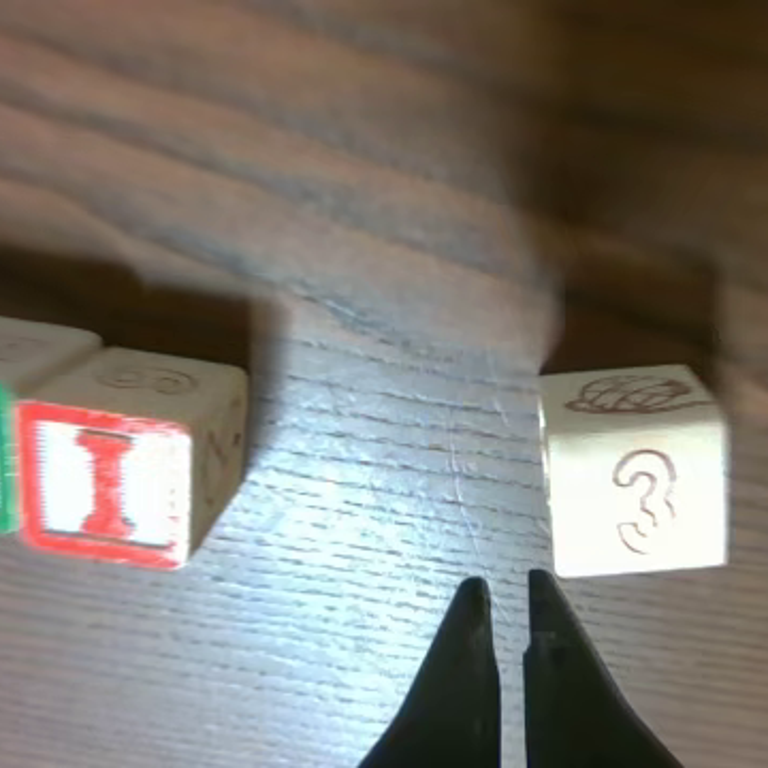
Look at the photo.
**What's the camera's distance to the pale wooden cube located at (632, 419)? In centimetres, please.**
Its depth is about 11.9 cm.

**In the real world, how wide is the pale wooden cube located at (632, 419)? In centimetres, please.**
Roughly 3.0 cm.

